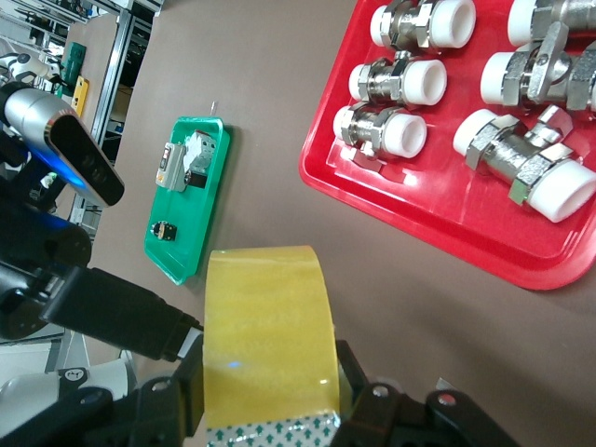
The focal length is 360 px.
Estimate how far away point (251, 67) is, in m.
0.668
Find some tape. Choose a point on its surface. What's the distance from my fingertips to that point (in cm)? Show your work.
Where the fingertips would meet: pixel (276, 356), depth ~ 16.4 cm
Tape: pixel (270, 358), depth ~ 12.5 cm
Ahead = object depth - fingertip depth = 12.5 - 16.4 = -3.9 cm
Right of the fingertips ~ 0.0 cm
Down from the fingertips ~ -1.3 cm
Total distance = sqrt(ahead**2 + right**2 + down**2) = sqrt((-3.9)**2 + 0.0**2 + (-1.3)**2) = 4.1 cm
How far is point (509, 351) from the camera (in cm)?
28.6
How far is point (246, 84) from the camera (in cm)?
67.6
